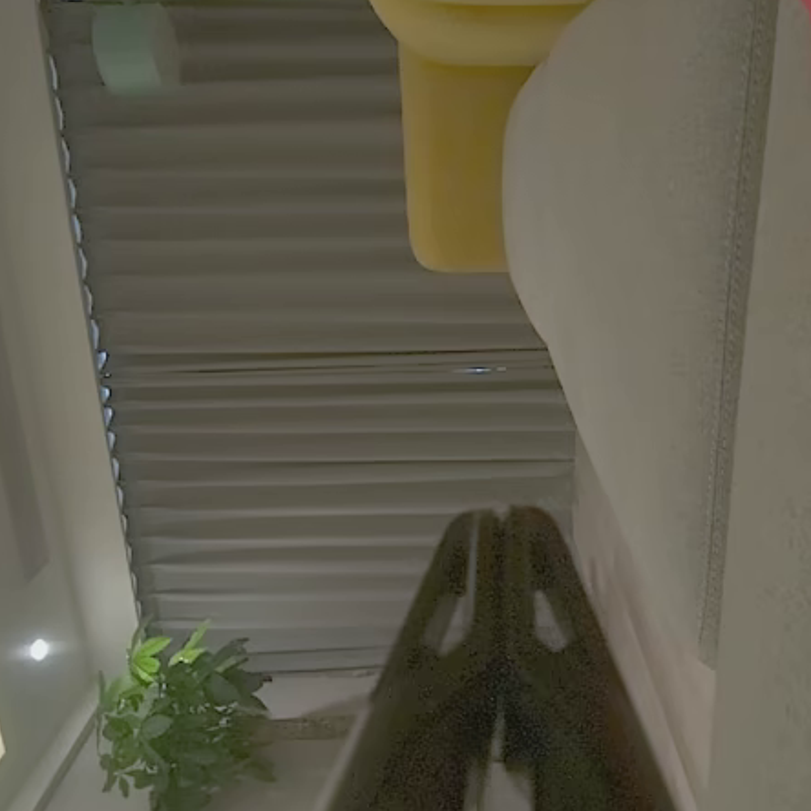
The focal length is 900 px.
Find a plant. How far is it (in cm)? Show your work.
Position in the image: (178, 705)
Endpoints: (107, 781), (251, 670)
Span in pixels = sqrt((251 - 107)^2 + (781 - 670)^2) = 182 px
Actual span: about 68.1 cm
Depth = focal length * actual span / span in pixels = 900 * 68.1 / 182 = 336.8 cm
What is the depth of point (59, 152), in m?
3.359
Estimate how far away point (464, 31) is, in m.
1.658
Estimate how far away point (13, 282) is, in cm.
349.3
